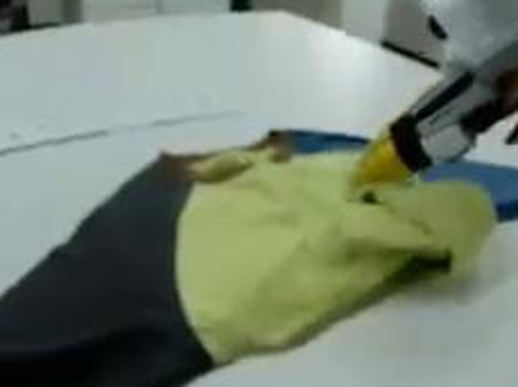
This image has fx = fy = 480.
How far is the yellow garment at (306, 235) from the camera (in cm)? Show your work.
Real size ≈ 21.6 cm
Endpoints: (177, 268), (482, 192)
Size in pixels = √((482 − 177)² + (268 − 192)²) = 314 px
Distance = focal length × real size / size in pixels = 480 × 21.6 / 314 = 33.0 cm
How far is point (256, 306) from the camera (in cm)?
27.4
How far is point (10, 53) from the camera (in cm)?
73.9
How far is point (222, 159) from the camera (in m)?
0.428
